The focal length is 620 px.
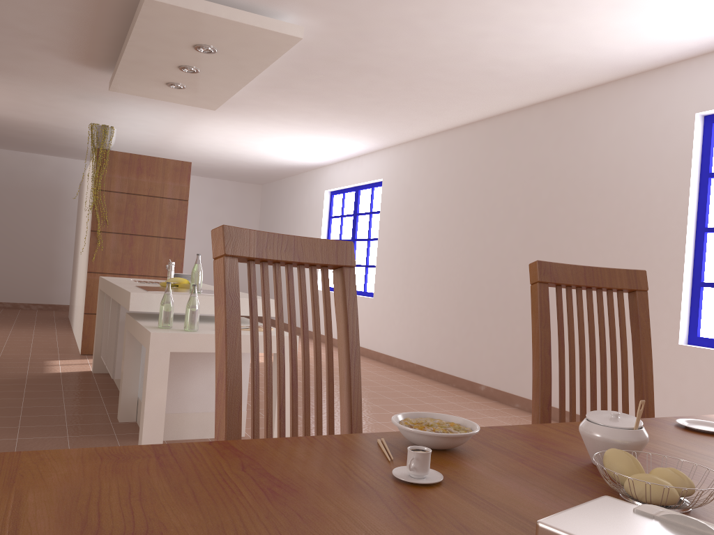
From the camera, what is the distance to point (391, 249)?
7064 mm

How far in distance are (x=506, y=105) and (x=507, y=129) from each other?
26 cm

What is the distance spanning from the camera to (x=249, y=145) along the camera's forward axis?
780 cm

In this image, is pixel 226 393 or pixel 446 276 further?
pixel 446 276

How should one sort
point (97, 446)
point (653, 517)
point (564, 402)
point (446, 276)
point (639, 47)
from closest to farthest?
point (653, 517) → point (564, 402) → point (97, 446) → point (639, 47) → point (446, 276)

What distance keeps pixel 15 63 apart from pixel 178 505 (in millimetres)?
5521

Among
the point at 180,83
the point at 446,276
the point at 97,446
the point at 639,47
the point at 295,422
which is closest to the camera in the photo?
the point at 295,422

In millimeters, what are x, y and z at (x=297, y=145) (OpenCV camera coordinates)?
(-730, -1498, 7569)

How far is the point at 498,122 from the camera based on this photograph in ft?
18.1

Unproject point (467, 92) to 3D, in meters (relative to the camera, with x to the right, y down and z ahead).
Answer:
(0.88, -1.39, 4.94)

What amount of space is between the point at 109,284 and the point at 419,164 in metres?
3.55

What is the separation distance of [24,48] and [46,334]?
11.9 feet

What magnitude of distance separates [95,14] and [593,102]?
3480 millimetres

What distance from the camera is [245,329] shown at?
3267 mm

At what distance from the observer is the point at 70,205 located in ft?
33.3

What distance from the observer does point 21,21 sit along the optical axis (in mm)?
4130

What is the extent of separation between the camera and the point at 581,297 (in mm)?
1572

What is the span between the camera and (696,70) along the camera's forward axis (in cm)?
384

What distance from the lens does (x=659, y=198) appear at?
400 cm

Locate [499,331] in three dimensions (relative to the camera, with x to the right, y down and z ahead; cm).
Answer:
(122, 55, 530)

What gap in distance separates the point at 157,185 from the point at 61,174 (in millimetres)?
4818

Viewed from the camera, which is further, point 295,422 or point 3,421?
point 3,421

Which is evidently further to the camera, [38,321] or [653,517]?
[38,321]
